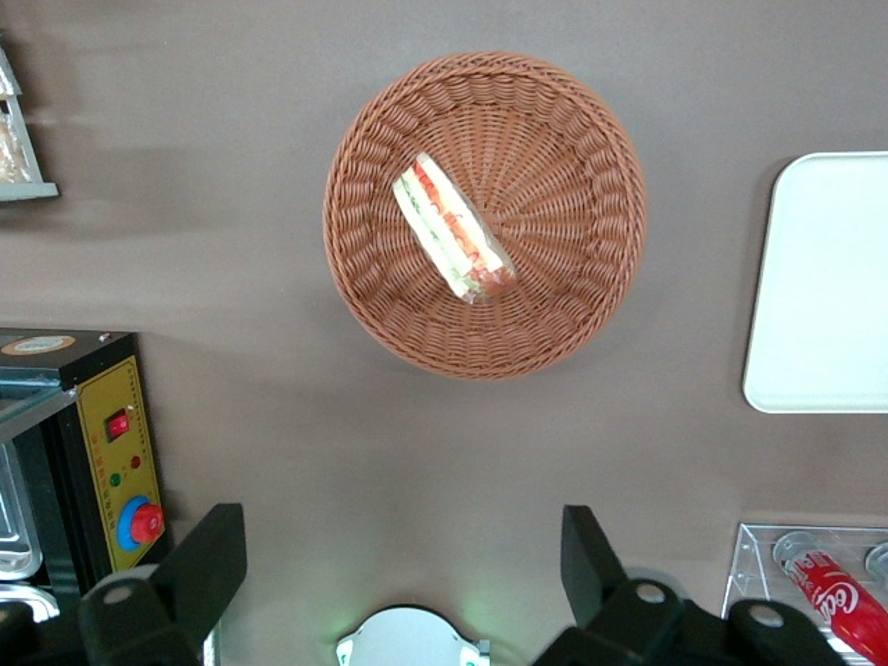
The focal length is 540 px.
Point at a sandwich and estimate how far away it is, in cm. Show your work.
Pixel: (453, 229)
Endpoints: (421, 248), (474, 212)
Apparent span = √((474 − 421)² + (248 − 212)²) = 64 px
True span ≈ 5.4 cm
Depth = focal length × true span / apparent span = 540 × 5.4 / 64 = 45.6 cm
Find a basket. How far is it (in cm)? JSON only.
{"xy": [583, 276], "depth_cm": 53.4}
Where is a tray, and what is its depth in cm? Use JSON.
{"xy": [824, 276], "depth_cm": 53.7}
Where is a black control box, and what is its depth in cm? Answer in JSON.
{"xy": [118, 472], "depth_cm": 56.3}
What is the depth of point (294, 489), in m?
0.648
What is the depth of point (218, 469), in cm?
64.5
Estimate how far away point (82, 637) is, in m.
0.094
